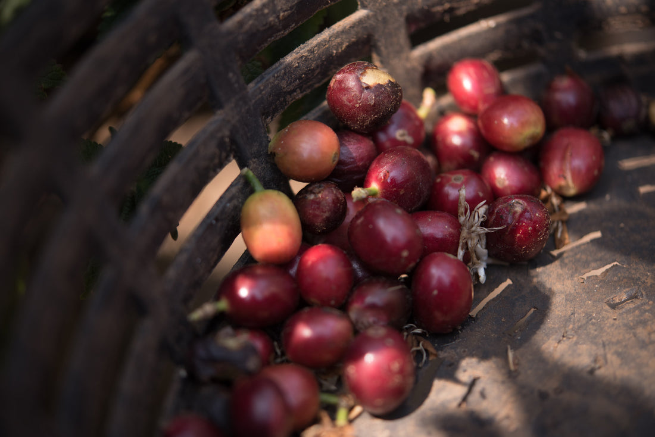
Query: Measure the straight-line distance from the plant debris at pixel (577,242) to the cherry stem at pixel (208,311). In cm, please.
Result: 8.1 centimetres
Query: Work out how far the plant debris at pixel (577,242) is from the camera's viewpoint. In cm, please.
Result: 14.2 centimetres
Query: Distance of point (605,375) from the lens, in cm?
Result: 11.5 centimetres
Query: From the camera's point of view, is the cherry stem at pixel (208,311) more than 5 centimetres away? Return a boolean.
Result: true
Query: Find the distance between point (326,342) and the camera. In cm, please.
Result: 11.4 centimetres
